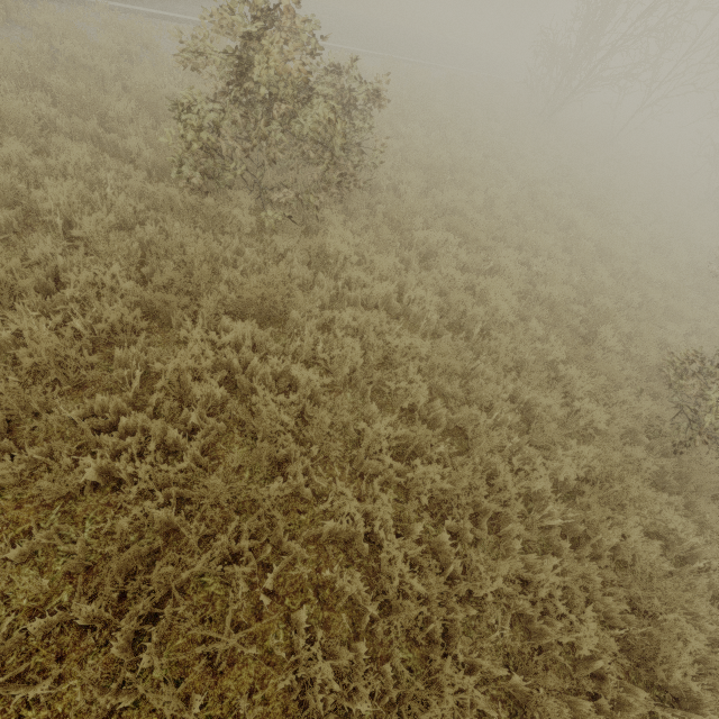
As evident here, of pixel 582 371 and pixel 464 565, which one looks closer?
pixel 464 565

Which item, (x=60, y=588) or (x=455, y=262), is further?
(x=455, y=262)

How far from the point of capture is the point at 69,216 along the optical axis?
486cm

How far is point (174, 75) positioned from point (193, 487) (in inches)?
414

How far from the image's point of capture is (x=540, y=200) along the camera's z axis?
34.9 feet

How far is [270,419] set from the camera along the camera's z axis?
4.02m

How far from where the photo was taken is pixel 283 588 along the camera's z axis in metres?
3.29

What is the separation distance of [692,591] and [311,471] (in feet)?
15.5

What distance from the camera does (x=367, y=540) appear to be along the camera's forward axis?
148 inches

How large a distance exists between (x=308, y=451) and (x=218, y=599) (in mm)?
1538

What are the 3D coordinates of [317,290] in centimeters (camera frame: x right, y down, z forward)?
(-65, -106, 552)

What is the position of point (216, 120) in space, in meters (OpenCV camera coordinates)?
(-2.02, -3.36, 5.06)

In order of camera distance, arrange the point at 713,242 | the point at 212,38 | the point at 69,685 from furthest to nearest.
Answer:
1. the point at 713,242
2. the point at 212,38
3. the point at 69,685

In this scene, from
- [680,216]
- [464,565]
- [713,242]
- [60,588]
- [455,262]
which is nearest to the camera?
[60,588]

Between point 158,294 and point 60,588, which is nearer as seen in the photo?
point 60,588

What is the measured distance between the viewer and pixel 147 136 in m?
6.43

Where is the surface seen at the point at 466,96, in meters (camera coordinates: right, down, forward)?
(5.08, -12.47, 17.02)

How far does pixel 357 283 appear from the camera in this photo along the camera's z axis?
602 centimetres

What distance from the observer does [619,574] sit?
14.4 feet

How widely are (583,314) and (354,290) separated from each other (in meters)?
5.15

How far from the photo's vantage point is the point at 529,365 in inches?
229

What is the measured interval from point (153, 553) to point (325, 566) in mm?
1547

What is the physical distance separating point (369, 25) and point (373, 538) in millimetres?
26598
